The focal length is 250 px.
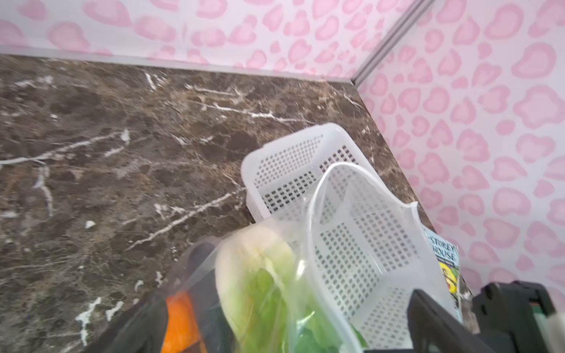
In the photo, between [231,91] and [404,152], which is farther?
[404,152]

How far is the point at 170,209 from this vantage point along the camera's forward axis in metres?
0.40

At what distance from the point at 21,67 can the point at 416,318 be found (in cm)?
58.8

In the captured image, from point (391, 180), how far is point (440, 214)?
7.83 inches

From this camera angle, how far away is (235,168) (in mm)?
485

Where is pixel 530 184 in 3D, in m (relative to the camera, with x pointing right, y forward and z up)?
(0.575, 0.573, -0.016)

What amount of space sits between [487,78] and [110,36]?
0.84 meters

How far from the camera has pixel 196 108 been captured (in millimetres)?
505

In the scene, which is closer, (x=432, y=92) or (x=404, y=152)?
(x=432, y=92)

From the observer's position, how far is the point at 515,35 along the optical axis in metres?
0.54

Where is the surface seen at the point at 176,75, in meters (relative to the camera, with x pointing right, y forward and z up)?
(-0.223, 0.518, 0.199)

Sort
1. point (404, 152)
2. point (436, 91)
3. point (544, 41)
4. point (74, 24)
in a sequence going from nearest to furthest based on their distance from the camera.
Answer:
point (74, 24) → point (544, 41) → point (436, 91) → point (404, 152)

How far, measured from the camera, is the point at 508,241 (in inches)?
24.63

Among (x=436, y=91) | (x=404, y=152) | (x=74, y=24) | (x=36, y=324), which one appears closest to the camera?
(x=36, y=324)

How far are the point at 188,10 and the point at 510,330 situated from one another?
0.59 metres

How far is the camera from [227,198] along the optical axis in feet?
1.48

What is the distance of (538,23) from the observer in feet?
1.67

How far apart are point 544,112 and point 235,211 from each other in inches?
27.01

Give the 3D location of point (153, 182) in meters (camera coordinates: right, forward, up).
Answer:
(-0.208, 0.406, -0.008)

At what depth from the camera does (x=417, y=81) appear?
72.9 centimetres

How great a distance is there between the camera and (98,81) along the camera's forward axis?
436 mm

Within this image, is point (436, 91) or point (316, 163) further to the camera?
point (436, 91)

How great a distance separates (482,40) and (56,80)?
35.27 inches
